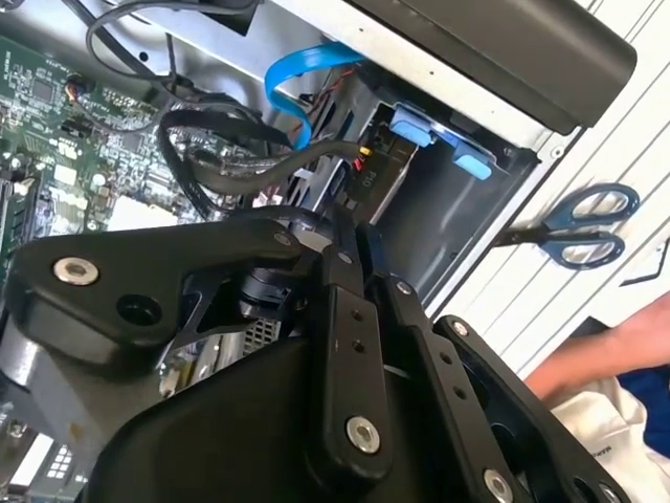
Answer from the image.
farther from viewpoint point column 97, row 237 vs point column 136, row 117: point column 136, row 117
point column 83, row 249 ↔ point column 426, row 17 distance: 4.7 inches
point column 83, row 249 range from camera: 3.0 inches
